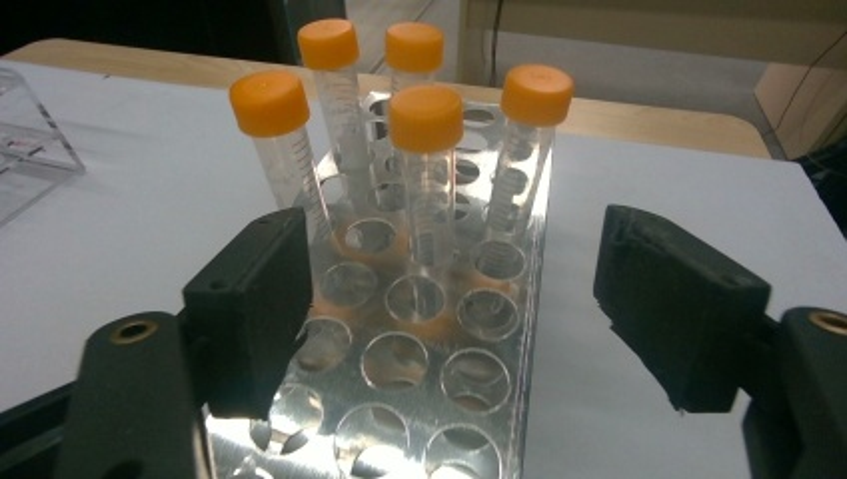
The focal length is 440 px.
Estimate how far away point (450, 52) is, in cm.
215.3
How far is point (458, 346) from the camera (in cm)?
13.0
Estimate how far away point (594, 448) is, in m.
0.18
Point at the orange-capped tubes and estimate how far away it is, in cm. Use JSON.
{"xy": [426, 120], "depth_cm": 11.6}
